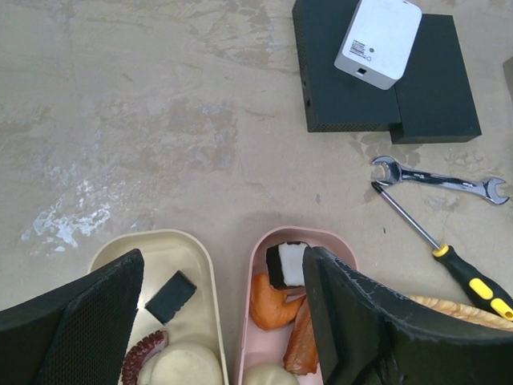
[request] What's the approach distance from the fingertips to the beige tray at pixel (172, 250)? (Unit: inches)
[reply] 3.9
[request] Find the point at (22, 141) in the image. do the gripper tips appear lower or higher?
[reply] Lower.
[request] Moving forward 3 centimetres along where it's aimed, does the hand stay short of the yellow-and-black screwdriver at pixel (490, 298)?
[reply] Yes.
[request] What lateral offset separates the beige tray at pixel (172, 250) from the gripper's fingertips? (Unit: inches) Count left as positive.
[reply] +2.5
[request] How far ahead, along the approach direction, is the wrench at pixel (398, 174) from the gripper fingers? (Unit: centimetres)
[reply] 19.1
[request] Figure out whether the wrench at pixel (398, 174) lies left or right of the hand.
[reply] right
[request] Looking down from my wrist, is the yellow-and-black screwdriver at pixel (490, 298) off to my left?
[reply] No.
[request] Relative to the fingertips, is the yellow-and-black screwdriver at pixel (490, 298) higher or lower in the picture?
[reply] Lower.
